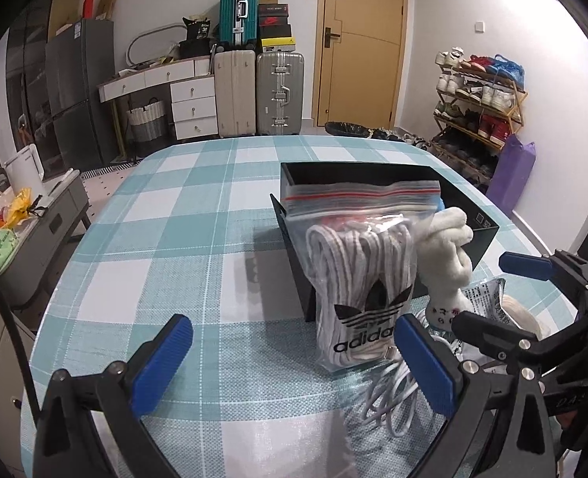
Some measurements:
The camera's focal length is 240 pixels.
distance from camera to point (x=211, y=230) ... 246 mm.
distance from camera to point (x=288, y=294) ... 190 mm.
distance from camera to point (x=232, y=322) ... 166 mm.
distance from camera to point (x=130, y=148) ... 1634 mm.
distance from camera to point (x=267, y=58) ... 1350 mm.
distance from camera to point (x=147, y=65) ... 1224 mm.
